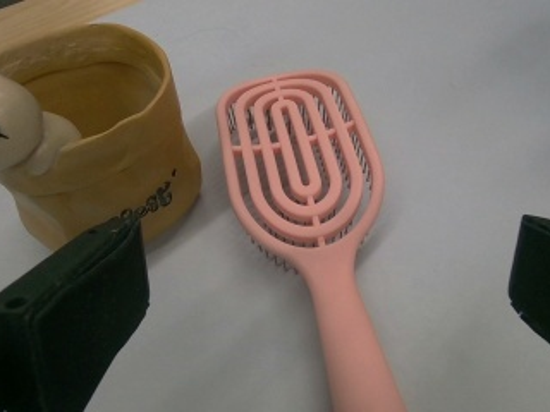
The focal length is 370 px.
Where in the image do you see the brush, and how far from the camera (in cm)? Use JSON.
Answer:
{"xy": [303, 172], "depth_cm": 18.2}

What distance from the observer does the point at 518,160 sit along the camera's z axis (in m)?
0.225

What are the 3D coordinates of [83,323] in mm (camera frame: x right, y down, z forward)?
(-34, 21, 66)

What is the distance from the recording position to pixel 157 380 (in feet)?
0.521

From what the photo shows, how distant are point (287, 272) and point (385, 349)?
57 mm

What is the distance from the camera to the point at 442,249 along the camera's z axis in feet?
0.631

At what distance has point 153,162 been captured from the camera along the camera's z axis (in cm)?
15.2

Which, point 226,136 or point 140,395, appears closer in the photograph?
point 140,395

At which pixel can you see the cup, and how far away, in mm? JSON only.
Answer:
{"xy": [97, 162], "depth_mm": 133}

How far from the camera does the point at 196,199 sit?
0.206 m

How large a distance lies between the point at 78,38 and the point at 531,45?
318 millimetres

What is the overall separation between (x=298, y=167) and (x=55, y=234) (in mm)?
111

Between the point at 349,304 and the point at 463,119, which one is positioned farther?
the point at 463,119

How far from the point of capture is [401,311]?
17.5cm

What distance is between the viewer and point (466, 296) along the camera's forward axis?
0.590 ft

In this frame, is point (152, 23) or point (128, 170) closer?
point (128, 170)

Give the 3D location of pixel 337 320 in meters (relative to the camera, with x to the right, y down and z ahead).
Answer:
(0.025, 0.046, 0.149)

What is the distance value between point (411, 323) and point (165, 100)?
0.146 metres

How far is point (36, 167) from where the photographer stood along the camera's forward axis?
0.397 ft
